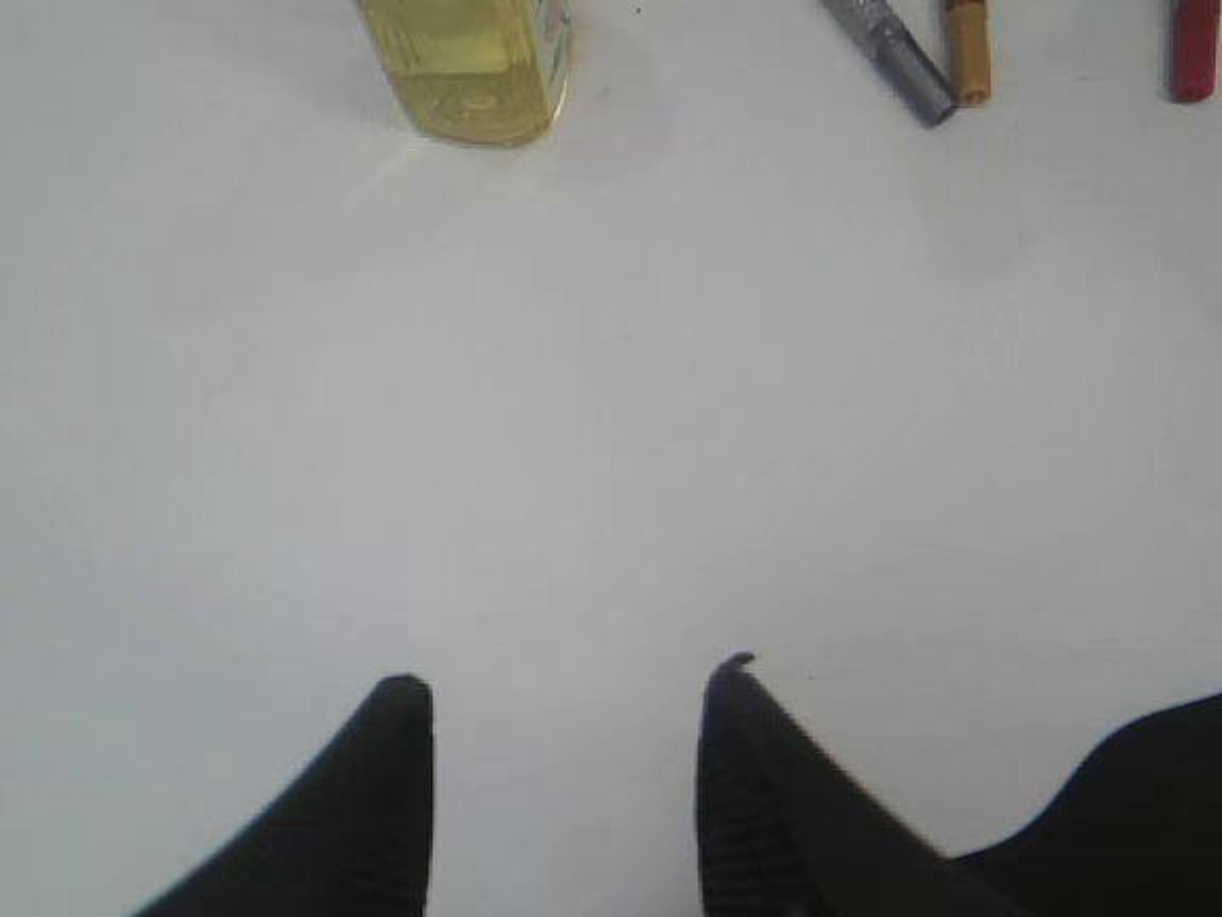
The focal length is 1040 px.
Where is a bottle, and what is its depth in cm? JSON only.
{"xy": [469, 64], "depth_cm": 34.9}
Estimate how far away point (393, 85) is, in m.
0.37
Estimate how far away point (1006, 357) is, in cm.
35.9
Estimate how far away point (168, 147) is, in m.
0.40
